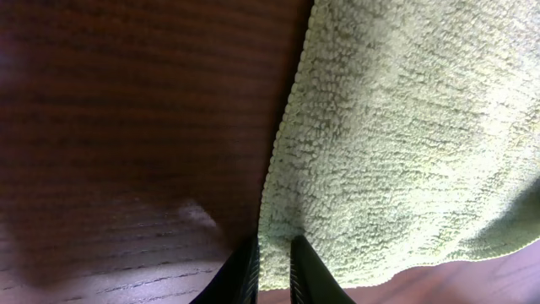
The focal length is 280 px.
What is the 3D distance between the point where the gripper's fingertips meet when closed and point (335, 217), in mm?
27

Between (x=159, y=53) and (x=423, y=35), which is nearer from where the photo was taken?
(x=159, y=53)

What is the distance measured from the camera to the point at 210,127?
72 millimetres

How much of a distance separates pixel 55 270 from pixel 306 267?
65 millimetres

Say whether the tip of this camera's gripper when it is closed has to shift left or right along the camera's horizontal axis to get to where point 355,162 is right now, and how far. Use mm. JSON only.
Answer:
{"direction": "right", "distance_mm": 31}

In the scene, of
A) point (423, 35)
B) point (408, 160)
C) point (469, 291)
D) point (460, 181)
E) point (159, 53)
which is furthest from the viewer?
point (469, 291)

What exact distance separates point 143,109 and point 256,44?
1.25 inches

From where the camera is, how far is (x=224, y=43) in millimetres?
66

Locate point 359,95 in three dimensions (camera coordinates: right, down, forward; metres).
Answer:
(0.027, -0.018, 0.085)

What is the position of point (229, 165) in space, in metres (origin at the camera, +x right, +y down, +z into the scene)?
(-0.012, 0.004, 0.080)

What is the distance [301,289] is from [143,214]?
46 millimetres

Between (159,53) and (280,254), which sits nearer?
(159,53)

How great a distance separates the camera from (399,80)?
0.299 feet

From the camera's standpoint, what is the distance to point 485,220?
6.41 inches

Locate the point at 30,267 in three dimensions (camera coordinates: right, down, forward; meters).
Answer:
(-0.060, 0.028, 0.067)

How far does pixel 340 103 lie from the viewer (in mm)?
84

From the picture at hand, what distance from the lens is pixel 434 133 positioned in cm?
11.3

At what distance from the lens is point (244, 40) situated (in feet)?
0.22

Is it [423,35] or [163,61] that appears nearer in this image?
[163,61]

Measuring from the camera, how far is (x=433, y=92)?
0.10m

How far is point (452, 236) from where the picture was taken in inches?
6.07

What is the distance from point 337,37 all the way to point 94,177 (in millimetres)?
72

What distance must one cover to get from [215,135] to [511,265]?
1.035ft

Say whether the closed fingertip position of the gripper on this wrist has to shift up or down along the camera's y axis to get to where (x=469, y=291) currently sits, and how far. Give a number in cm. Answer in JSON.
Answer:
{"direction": "down", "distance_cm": 8.3}

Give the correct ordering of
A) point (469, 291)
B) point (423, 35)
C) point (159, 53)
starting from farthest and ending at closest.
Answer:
point (469, 291) > point (423, 35) > point (159, 53)

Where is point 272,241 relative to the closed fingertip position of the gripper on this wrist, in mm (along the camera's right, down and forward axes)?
(1, -3, 0)

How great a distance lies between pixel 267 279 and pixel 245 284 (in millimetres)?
38
